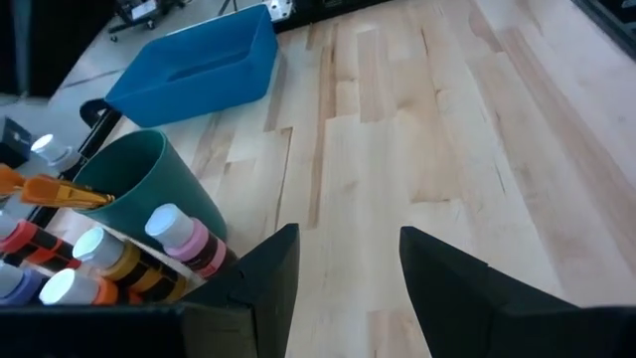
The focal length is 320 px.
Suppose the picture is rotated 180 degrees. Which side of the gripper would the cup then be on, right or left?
right
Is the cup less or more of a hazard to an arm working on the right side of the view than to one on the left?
less
